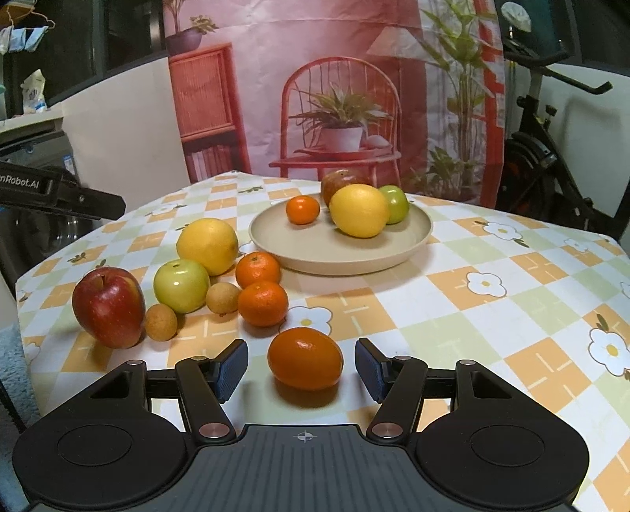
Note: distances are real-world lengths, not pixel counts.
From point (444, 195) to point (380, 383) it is 45.5 inches.
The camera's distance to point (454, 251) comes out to 11.1 inches.
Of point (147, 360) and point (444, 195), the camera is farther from point (444, 195).
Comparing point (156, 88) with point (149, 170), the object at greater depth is point (149, 170).
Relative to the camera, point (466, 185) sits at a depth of 40.5 inches.
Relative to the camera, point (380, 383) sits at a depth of 3.8 inches.
